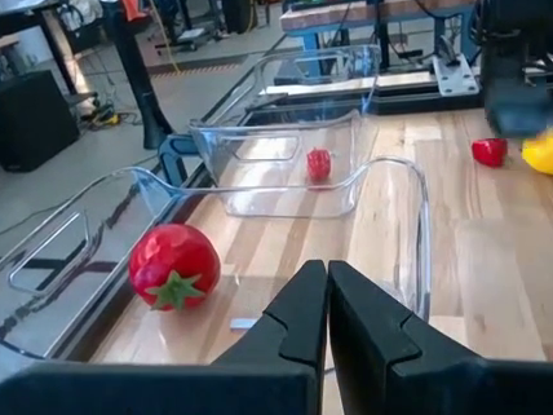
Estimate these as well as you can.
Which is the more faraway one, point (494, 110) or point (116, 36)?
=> Point (116, 36)
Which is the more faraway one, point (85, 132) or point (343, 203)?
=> Point (85, 132)
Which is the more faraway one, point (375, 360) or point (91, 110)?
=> Point (91, 110)
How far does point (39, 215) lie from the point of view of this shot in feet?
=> 8.3 feet
